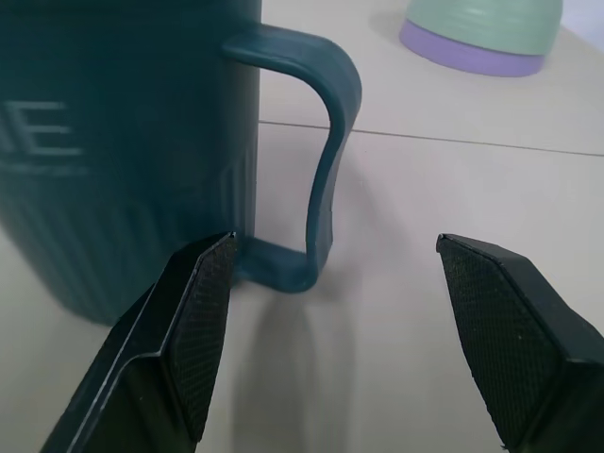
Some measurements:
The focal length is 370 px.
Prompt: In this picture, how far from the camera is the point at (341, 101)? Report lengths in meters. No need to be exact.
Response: 0.09

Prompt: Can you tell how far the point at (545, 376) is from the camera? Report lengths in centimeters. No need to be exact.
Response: 6

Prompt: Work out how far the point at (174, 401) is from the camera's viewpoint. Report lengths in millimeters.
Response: 60

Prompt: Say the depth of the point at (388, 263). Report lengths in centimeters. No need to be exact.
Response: 15

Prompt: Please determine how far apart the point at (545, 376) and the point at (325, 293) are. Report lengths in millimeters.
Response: 86

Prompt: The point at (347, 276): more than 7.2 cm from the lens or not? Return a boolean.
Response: True

